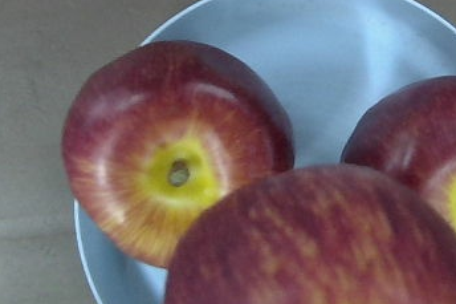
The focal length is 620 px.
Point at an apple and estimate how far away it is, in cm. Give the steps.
Pixel: (172, 126)
Endpoints: (83, 206), (253, 72)
Span in pixels = √((253 − 83)² + (206 − 72)²) = 216 px
Real span ≈ 7.0 cm
Depth = focal length × real span / span in pixels = 620 × 7.0 / 216 = 20.1 cm
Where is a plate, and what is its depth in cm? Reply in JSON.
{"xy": [334, 43], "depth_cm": 25.7}
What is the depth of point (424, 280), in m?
0.11
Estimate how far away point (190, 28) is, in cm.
24.1
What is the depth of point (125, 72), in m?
0.20
